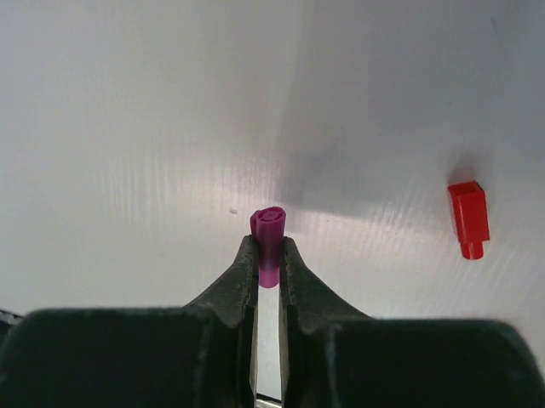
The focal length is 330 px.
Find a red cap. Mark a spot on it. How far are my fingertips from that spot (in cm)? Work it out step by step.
Where the fingertips would meet: at (270, 241), depth ≈ 14.9 cm
Red cap: at (468, 217), depth ≈ 13.8 cm
Ahead = object depth - fingertip depth = 13.8 - 14.9 = -1.1 cm
Right of the fingertips ≈ 8.3 cm
Down from the fingertips ≈ -1.1 cm
Total distance = √(ahead² + right² + down²) = √((-1.1)² + 8.3² + (-1.1)²) = 8.4 cm
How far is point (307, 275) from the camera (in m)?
0.099
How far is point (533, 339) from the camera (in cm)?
16.6
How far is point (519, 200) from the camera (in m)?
0.142
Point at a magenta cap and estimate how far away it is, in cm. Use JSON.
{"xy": [270, 224], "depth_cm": 13.1}
